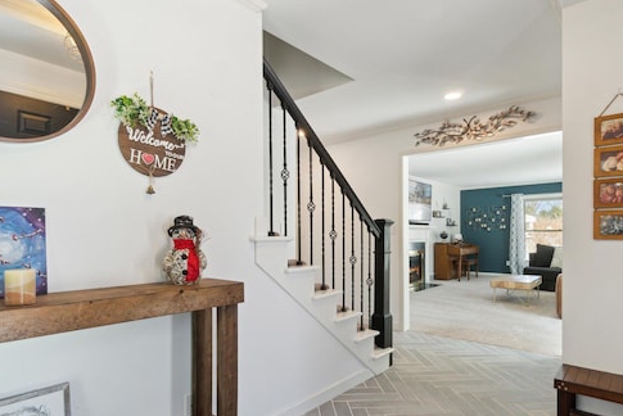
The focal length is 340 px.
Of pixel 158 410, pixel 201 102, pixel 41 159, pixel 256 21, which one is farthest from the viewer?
pixel 256 21

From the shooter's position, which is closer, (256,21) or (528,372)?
(256,21)

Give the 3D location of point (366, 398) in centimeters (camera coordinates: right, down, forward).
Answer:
(41, 143, 247)

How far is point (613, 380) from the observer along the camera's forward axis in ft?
5.62

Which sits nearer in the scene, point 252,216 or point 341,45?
point 252,216

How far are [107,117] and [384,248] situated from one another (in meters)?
2.49

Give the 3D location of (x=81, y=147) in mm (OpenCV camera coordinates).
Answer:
(-942, -245, 1377)

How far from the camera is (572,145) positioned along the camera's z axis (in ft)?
6.70

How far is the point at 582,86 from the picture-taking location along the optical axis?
6.65ft

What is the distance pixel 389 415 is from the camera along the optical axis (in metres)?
2.24

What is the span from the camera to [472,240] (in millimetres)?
10157

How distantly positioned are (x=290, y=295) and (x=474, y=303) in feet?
16.0

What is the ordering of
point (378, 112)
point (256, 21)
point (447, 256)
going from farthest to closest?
point (447, 256)
point (378, 112)
point (256, 21)

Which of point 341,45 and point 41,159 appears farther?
point 341,45

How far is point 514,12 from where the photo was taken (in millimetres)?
2355

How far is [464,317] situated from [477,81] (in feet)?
10.6

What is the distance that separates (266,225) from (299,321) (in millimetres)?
702

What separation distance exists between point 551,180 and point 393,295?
6.78 metres

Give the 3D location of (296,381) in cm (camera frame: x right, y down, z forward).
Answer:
(-11, 117, 220)

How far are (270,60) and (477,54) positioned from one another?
5.81ft

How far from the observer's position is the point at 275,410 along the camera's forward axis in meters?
2.05

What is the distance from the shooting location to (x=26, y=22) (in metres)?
1.28

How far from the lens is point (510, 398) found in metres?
2.50
